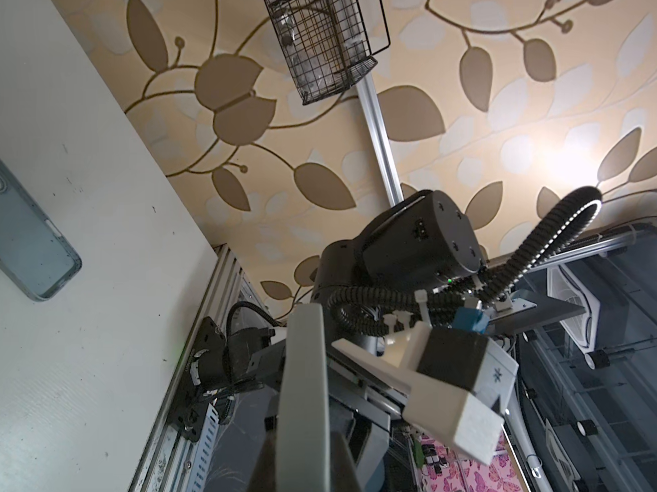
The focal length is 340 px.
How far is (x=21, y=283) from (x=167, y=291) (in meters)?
0.224

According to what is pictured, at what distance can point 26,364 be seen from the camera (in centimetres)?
30.8

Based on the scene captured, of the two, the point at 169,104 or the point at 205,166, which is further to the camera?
the point at 205,166

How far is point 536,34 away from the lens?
1.949 feet

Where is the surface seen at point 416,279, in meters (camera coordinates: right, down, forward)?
(0.060, 0.022, 0.237)

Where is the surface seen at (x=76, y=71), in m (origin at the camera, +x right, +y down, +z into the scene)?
(-0.383, -0.248, 0.490)

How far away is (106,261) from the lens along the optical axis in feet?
1.437

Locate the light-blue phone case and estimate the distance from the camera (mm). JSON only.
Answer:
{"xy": [2, 219], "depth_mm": 324}

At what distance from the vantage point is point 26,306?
32.5cm

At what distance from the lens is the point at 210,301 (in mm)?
644

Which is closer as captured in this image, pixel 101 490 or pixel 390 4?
pixel 101 490

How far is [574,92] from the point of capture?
2.109 ft

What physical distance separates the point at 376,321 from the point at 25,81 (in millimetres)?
513

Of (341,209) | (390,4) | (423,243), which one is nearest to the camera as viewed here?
(423,243)

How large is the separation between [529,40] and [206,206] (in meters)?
0.666

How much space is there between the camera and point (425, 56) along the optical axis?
23.63 inches

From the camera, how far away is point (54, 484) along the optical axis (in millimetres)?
300

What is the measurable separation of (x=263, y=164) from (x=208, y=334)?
33.6cm
